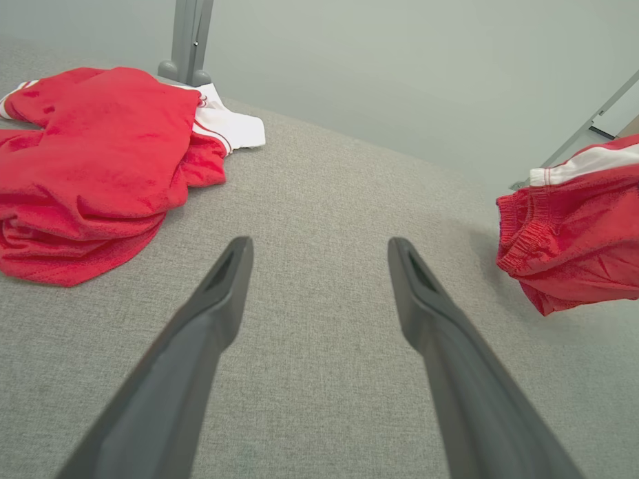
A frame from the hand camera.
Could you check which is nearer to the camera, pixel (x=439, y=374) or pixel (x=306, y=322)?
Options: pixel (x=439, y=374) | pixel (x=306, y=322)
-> pixel (x=439, y=374)
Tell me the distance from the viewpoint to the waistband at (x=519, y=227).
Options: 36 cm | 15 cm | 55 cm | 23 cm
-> 36 cm
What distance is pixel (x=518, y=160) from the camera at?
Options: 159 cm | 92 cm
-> 92 cm
